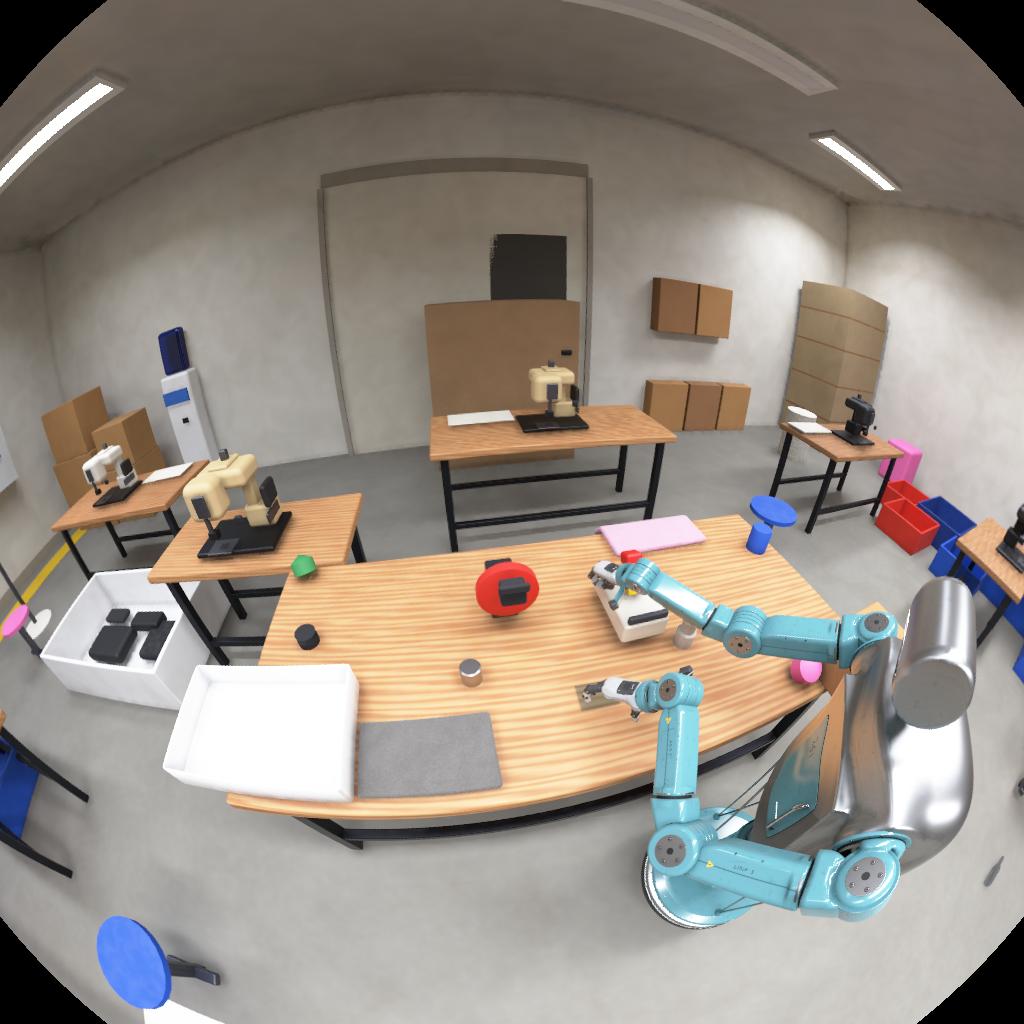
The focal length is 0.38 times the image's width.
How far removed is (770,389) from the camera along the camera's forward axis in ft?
15.462

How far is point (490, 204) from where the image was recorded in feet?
9.932

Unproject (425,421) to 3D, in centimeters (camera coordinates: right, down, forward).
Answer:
(-94.2, -98.6, 414.1)

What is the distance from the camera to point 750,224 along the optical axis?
3387 millimetres

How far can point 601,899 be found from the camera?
889 mm

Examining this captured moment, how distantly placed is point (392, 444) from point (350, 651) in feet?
11.492

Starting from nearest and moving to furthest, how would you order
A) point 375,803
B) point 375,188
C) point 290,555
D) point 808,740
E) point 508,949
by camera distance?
point 808,740 < point 375,803 < point 508,949 < point 290,555 < point 375,188

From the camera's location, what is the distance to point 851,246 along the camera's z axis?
135.61 inches

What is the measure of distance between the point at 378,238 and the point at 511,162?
153.3cm

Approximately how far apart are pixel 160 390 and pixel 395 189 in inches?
138.51

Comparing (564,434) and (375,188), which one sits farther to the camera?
(375,188)

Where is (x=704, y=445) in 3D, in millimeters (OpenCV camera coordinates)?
(2291, -791, 4256)

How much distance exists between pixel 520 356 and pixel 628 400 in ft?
5.886

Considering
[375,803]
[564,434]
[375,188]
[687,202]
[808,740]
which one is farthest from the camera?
[687,202]

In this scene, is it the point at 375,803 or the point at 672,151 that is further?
the point at 672,151

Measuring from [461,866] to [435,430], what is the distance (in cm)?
240.4

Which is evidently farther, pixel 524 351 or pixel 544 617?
pixel 524 351

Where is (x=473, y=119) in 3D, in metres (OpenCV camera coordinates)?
(-0.382, -3.891, 2.496)

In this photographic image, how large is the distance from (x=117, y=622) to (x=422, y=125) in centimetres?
507.6

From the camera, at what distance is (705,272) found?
12.197ft

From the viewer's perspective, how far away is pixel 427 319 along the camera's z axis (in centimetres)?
296.2

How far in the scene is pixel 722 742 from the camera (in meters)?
0.743

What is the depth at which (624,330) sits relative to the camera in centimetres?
400.7
